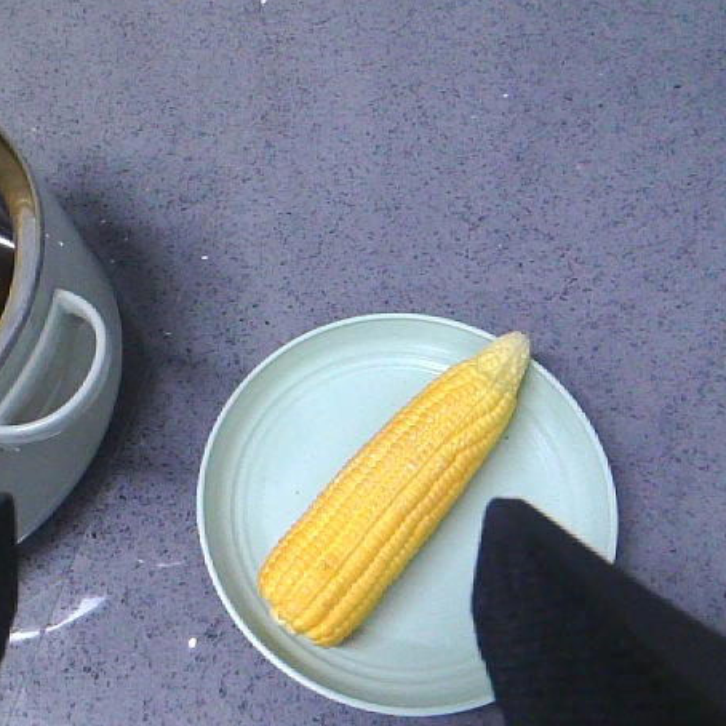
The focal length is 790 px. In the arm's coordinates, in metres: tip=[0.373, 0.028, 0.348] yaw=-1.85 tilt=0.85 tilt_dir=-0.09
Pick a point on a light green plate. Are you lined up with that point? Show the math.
Light green plate: at (319, 397)
Where the gripper would land if it went straight down: (356, 684)
Gap right in the image: about -0.014 m
Gap up in the image: about 0.143 m
Image right, in the arm's axes = (cos(yaw), sin(yaw)) = (cos(-1.85), sin(-1.85)) = (-0.276, -0.961)
Image up, in the arm's axes = (-sin(yaw), cos(yaw)) = (0.961, -0.276)
Move = gap right * image right + gap up * image up = -0.014 * (-0.276, -0.961) + 0.143 * (0.961, -0.276) = (0.141, -0.026) m
New position = tip + move = (0.373, 0.028) + (0.141, -0.026) = (0.514, 0.002) m
Distance to move = sqrt(0.141^2 + (-0.026)^2) = 0.143 m
Lined up (within 0.02 m)? 0.143 >= 0.02, so no
